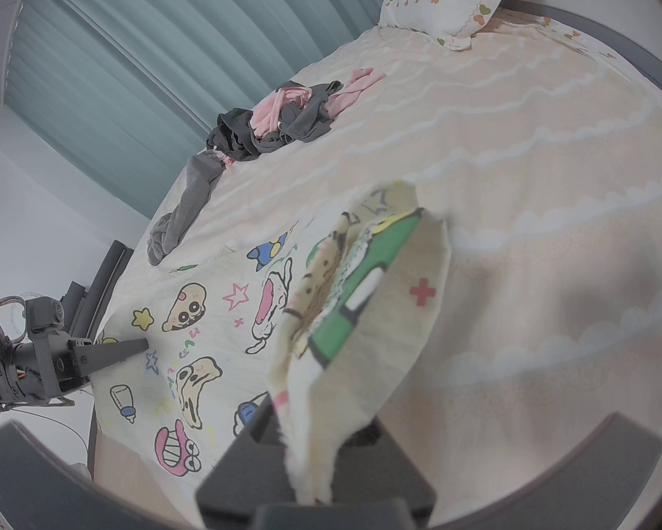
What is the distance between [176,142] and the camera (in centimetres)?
131.4

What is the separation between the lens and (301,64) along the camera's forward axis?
0.976 meters

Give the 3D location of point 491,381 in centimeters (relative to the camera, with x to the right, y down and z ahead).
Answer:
(7.4, 5.4, 8.2)

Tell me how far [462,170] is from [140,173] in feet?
8.178

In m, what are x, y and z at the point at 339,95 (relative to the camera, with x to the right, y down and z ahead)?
(0.022, -0.311, 0.334)

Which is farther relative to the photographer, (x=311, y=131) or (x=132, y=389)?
(x=311, y=131)

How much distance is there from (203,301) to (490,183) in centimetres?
24.7

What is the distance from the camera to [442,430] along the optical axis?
80mm

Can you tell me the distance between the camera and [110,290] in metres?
1.582

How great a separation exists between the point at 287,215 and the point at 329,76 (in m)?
0.527

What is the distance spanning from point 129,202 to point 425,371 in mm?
2993

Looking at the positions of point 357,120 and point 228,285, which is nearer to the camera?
point 228,285

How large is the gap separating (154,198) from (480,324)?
105.40 inches

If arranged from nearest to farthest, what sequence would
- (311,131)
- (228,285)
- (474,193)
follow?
(474,193)
(228,285)
(311,131)

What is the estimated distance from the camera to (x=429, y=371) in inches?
3.97

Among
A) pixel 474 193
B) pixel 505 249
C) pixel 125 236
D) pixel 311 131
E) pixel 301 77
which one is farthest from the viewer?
pixel 125 236

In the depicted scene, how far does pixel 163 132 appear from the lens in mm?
1221

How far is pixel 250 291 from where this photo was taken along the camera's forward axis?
0.547 feet

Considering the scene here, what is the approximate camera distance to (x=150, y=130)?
1.183 metres

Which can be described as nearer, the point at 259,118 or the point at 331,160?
the point at 331,160

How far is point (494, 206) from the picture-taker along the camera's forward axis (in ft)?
0.425

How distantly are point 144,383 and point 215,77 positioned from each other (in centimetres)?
164.0

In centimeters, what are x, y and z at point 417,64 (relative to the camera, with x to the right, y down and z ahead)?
(15.9, -33.7, 27.5)
